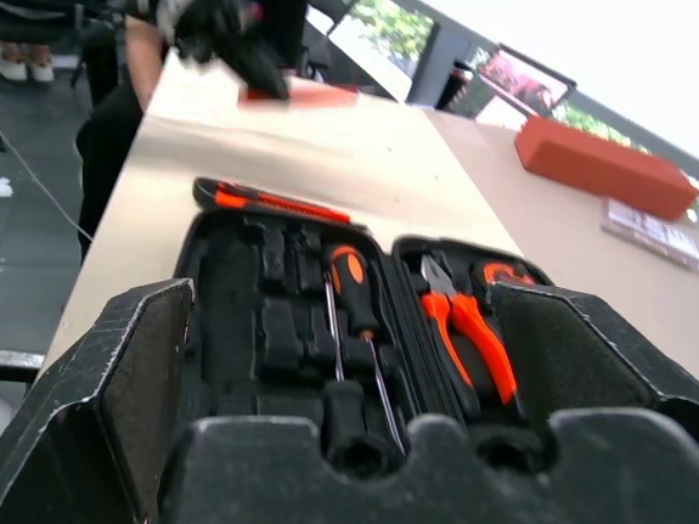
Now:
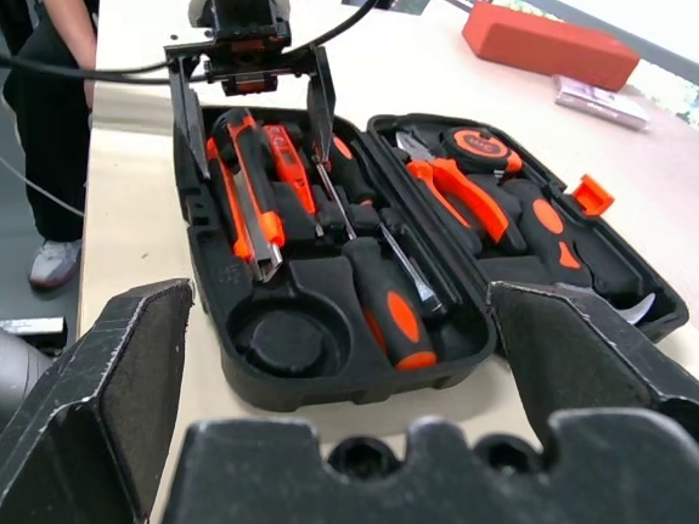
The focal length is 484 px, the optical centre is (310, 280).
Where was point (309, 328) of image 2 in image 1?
hidden
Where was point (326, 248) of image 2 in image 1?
[308, 380]
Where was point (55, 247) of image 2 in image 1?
hidden
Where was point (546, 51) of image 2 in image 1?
[597, 173]
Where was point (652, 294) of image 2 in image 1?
hidden
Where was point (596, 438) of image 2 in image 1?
on the gripper
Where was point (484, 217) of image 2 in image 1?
[491, 368]
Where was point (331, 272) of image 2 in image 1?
[305, 421]
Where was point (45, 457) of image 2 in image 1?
on the gripper
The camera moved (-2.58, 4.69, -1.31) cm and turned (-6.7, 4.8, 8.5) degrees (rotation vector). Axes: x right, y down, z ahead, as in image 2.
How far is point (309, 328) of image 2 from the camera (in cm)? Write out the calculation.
Same point in image 1: hidden, so can't triangulate
Depth by eye ≈ 23.3 cm
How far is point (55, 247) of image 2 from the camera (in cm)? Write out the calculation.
Same point in image 1: hidden, so can't triangulate
Depth by eye ≈ 112.6 cm
